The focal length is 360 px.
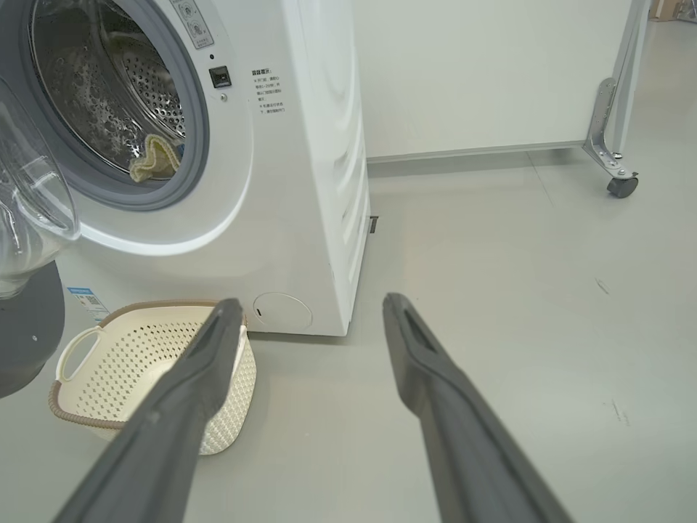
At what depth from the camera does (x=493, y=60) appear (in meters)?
0.929

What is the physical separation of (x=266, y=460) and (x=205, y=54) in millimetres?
547

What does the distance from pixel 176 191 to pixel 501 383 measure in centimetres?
57.7

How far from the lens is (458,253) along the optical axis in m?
0.846

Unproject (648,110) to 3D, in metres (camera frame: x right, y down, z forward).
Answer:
(1.048, -0.527, 1.323)

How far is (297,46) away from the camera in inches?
14.71

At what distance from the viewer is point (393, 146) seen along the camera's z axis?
108.8 centimetres

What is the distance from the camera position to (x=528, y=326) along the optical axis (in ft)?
2.192

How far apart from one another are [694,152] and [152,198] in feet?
4.582

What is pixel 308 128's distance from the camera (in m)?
0.419

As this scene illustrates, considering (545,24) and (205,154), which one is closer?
(205,154)

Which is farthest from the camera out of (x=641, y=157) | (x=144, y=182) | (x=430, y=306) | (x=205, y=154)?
(x=641, y=157)

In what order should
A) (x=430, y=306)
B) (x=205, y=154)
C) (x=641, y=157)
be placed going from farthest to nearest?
(x=641, y=157) > (x=430, y=306) > (x=205, y=154)

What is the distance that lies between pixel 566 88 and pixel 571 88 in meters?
0.013

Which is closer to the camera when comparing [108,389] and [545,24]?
[108,389]

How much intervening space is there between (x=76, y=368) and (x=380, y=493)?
0.503m

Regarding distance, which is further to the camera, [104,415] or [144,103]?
[144,103]

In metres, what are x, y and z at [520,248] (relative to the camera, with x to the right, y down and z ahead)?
(0.377, -0.028, 0.837)

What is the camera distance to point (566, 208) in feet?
3.057

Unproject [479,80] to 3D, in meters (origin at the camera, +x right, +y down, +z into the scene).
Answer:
(0.337, -0.467, 0.961)

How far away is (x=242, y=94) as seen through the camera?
409 mm

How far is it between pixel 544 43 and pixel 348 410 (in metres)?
0.954

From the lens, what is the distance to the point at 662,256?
0.765 meters
